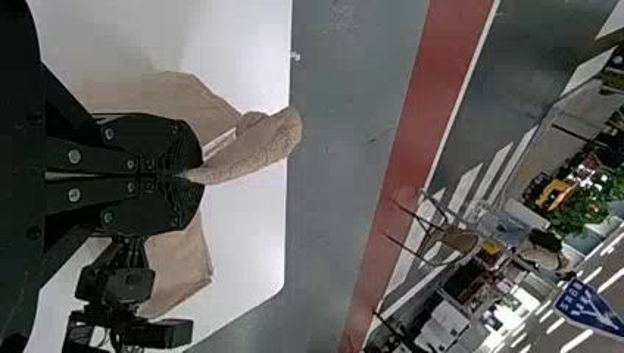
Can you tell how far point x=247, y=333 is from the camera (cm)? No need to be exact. ~285 cm
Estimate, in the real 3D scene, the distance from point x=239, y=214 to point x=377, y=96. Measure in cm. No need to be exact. ~170 cm
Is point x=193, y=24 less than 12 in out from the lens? no
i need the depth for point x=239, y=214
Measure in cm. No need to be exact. ~68 cm
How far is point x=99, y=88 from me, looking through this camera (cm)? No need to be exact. ~39 cm
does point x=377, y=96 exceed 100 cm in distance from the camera yes
